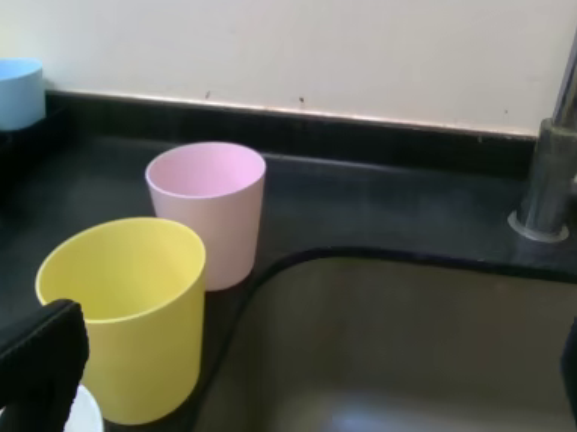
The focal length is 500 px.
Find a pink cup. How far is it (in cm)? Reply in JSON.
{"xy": [206, 175], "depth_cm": 34.1}
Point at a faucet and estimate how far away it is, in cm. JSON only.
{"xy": [565, 175], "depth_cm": 37.6}
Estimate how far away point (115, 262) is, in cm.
26.2
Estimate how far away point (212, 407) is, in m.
0.26
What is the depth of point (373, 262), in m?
0.37
